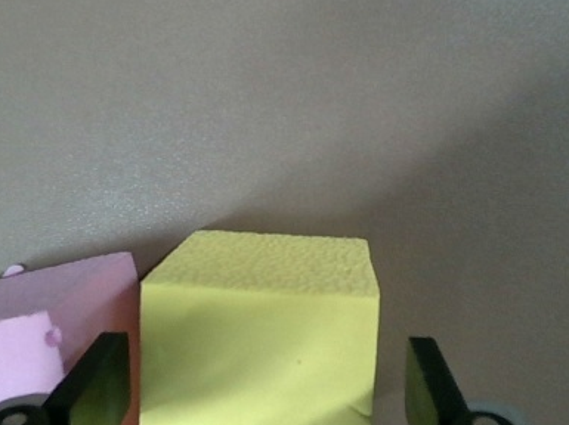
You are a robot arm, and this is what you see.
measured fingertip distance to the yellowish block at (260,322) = 0.03 metres
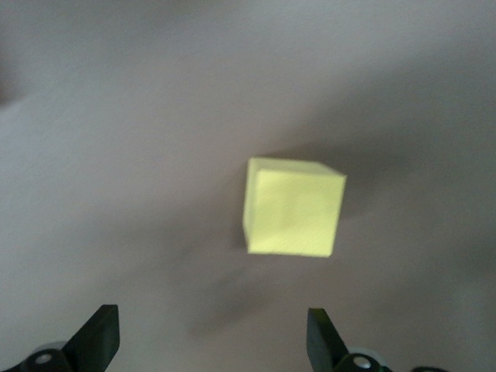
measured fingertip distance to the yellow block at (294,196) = 0.10 metres
